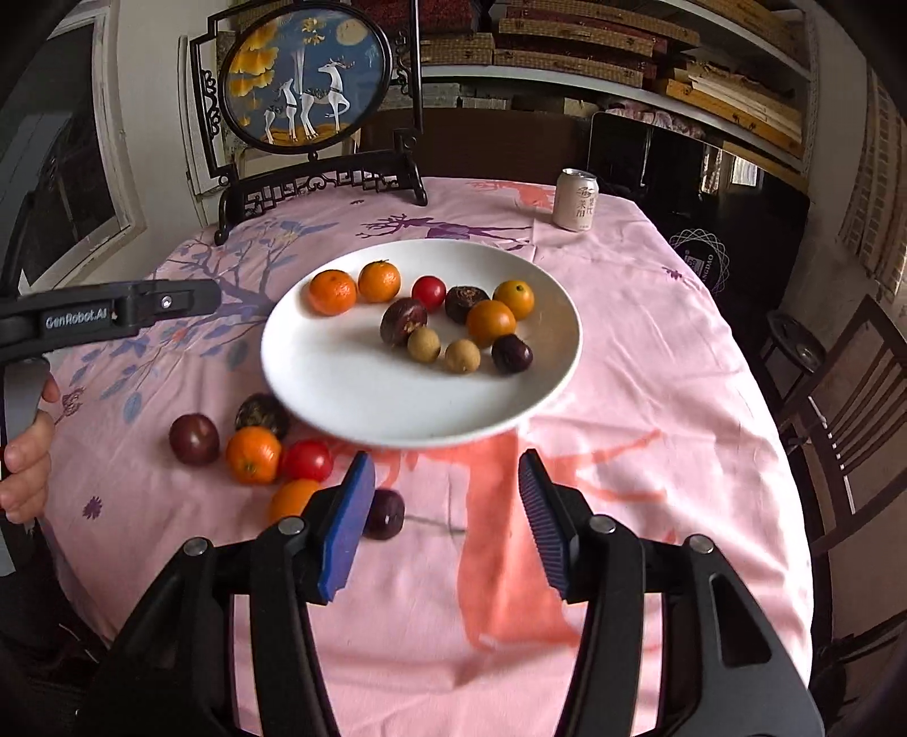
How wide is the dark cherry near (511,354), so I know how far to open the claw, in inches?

1.1 inches

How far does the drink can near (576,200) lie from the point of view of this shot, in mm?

444 millimeters

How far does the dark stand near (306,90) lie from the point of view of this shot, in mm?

415 millimeters

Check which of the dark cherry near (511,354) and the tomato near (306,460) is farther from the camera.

the dark cherry

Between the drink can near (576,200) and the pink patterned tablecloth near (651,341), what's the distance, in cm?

27.0 centimeters

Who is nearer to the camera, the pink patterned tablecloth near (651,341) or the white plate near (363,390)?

the white plate

